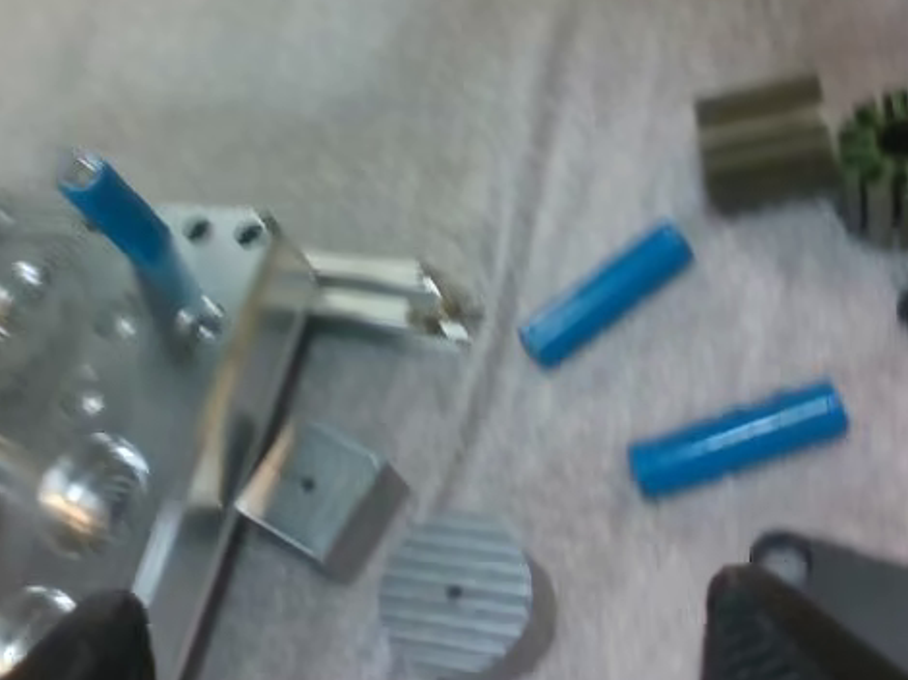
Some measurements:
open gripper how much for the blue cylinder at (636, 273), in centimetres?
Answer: 1.7 centimetres
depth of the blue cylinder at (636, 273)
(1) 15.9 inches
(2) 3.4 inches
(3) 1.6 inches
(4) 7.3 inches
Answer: 1
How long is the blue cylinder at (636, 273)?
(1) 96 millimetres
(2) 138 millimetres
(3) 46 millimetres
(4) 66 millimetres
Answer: 4
